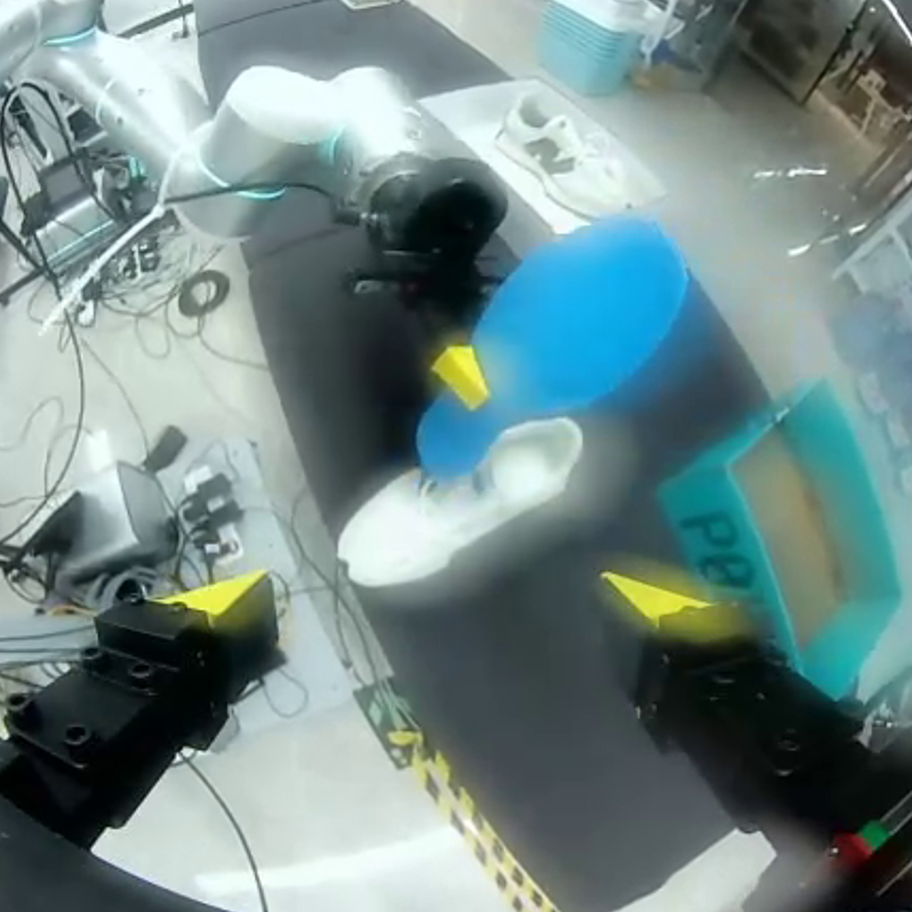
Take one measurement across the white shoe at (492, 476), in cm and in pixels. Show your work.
Real span ≈ 28.0 cm
Edges: (347, 569), (575, 424)
Apparent span = sqrt((575 - 347)^2 + (569 - 424)^2) = 270 px
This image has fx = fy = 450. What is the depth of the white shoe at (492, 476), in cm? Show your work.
Distance from the camera = focal length * real span / apparent span = 450 * 28.0 / 270 = 46.7 cm
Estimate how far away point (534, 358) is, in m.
0.237
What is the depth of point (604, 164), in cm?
63.6
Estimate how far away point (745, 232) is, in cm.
184.7
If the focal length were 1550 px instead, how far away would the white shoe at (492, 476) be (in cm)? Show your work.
Distance from the camera = focal length * real span / apparent span = 1550 * 28.0 / 270 = 160.7 cm
